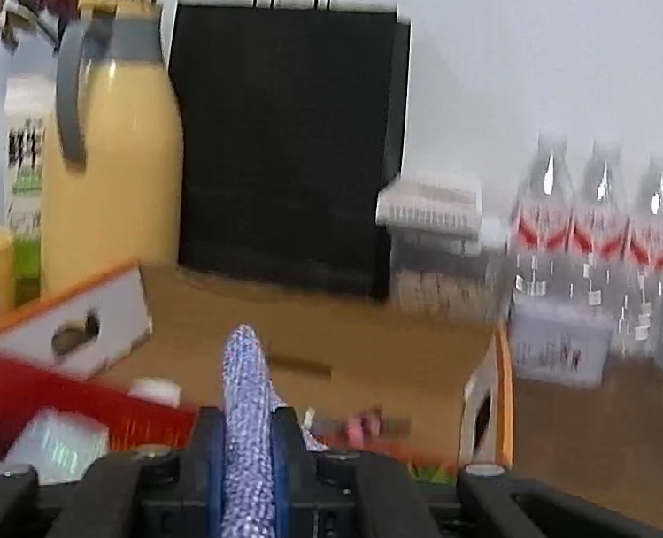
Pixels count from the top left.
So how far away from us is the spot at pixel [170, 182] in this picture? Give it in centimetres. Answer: ~60.2 centimetres
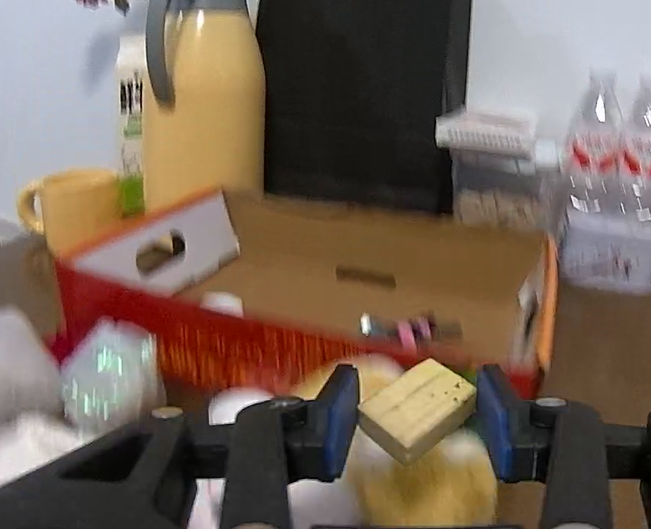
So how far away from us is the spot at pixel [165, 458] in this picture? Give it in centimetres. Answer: ~7.8 centimetres
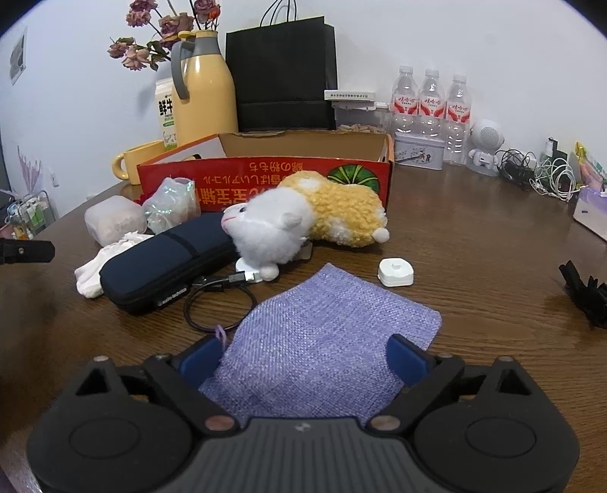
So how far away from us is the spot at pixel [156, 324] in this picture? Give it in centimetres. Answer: ~17.8 centimetres
